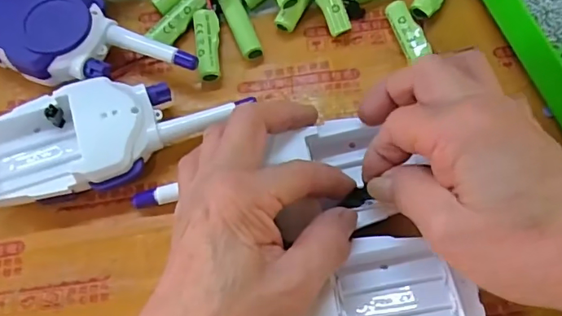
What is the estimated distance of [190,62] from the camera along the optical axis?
0.308m

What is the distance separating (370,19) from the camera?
0.348 meters

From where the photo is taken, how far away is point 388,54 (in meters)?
0.336

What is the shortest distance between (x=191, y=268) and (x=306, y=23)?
19.9cm

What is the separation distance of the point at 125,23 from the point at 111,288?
0.178m

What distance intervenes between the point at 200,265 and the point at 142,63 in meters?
0.175

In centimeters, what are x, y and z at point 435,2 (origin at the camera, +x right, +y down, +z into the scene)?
(10.3, -10.4, 33.8)

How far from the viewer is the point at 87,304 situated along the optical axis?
284 millimetres

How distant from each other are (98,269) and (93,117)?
0.088 meters

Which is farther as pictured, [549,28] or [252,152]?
[549,28]

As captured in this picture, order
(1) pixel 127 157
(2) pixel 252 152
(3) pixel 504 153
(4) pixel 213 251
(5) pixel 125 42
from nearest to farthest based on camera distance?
(3) pixel 504 153 < (4) pixel 213 251 < (2) pixel 252 152 < (1) pixel 127 157 < (5) pixel 125 42

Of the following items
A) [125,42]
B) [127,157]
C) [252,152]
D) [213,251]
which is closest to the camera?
[213,251]

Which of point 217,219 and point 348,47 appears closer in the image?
point 217,219

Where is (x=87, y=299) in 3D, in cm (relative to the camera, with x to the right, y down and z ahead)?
(-11.0, 8.0, 28.5)

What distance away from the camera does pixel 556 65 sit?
0.964 feet

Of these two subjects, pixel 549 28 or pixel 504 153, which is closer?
pixel 504 153

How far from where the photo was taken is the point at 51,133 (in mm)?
310

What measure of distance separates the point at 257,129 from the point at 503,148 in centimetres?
11.8

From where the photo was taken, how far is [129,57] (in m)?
0.340

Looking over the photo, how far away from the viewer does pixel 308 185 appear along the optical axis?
246mm

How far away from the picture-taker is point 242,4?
0.343 m

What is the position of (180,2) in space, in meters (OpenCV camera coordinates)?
(-0.069, -0.107, 0.342)

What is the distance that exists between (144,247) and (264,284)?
4.33 inches
